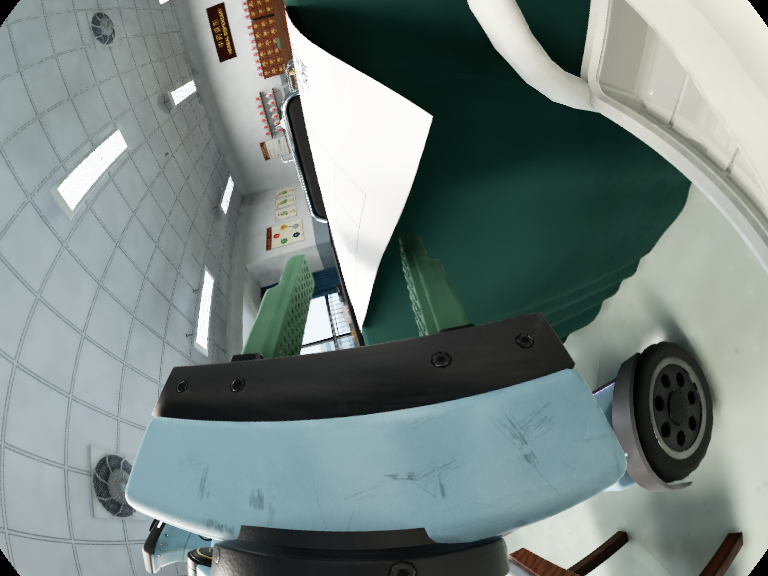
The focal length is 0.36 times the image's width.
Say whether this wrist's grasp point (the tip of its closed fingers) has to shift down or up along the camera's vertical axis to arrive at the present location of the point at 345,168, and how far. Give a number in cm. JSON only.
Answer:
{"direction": "up", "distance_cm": 3.1}

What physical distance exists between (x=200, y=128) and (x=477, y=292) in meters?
7.111

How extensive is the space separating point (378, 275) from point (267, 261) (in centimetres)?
610.6

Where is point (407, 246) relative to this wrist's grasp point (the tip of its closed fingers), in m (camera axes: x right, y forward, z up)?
(0.027, -0.018, 0.005)

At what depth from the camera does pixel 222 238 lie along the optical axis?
5449mm

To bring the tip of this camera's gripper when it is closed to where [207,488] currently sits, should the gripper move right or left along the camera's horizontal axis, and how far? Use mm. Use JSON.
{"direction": "left", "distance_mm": 19}

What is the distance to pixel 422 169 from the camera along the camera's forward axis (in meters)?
0.174

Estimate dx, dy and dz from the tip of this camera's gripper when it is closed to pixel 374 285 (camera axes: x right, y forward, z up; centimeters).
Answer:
(0.7, 11.9, -1.3)

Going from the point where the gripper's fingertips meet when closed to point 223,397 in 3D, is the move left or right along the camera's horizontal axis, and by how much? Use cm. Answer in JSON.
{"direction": "left", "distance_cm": 2.4}

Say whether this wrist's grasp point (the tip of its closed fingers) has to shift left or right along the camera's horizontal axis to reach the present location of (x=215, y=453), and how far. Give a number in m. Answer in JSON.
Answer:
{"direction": "left", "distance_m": 0.020}

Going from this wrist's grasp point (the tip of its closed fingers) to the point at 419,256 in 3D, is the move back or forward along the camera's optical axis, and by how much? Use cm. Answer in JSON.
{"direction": "back", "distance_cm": 2.8}

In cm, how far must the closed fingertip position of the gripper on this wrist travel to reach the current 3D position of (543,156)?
17.4

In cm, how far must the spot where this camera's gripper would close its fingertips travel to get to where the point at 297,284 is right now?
3.8

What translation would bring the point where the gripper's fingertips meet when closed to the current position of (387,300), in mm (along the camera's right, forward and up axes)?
(20, 144, -28)

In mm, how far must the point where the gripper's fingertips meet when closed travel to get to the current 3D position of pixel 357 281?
33

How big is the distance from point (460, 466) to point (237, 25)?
24.769ft

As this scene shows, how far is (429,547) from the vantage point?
2.8cm

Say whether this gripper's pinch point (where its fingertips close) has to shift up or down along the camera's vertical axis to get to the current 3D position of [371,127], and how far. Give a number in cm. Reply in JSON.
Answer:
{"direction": "up", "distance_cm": 3.1}

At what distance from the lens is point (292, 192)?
7151mm

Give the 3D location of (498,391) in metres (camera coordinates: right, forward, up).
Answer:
(0.023, 0.050, -0.021)
